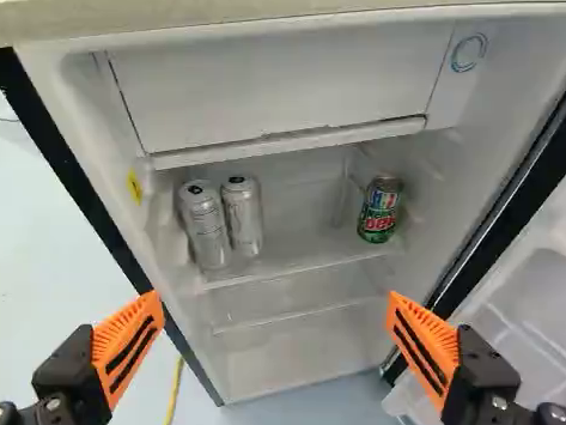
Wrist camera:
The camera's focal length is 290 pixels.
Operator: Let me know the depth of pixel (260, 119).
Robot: roughly 31.2 cm
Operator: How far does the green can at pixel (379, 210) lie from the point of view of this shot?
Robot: roughly 48.5 cm
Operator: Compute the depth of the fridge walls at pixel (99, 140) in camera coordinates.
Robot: roughly 22.9 cm
